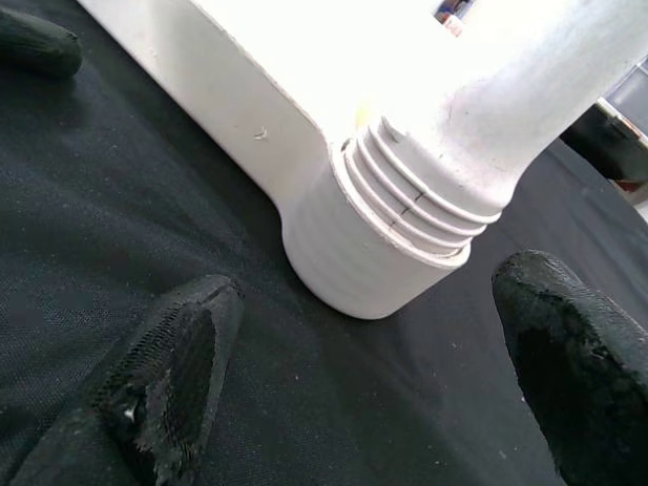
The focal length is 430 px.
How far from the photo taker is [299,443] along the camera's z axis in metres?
0.117

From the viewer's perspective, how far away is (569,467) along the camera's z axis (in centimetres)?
6.9

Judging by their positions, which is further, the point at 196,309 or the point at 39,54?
the point at 39,54

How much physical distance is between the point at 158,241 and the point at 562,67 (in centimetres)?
11.9

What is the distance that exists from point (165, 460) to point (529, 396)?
65mm

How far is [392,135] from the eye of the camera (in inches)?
4.60

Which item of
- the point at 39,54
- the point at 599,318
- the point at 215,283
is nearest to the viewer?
the point at 599,318

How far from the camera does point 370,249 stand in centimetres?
13.0

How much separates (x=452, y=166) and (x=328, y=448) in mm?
85

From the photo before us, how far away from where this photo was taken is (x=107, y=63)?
170 millimetres

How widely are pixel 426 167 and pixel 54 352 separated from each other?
0.330 ft

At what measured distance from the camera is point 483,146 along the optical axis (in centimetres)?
11.1

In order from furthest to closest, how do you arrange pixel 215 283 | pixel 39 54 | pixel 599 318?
pixel 39 54, pixel 215 283, pixel 599 318

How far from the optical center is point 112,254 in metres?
0.121

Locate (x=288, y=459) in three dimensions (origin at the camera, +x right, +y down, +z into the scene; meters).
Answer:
(-0.009, 0.057, 0.113)

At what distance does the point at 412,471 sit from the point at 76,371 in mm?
100

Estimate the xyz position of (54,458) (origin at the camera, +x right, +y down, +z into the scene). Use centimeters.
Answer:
(-3.4, 2.7, 5.5)

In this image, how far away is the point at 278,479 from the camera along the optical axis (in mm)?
108

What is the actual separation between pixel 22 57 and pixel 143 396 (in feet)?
0.418

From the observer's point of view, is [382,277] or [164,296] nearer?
[164,296]

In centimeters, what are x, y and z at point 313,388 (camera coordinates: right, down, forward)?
(-0.3, 4.5, 13.1)

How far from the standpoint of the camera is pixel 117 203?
0.133 metres

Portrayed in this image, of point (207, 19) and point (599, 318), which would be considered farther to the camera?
point (207, 19)
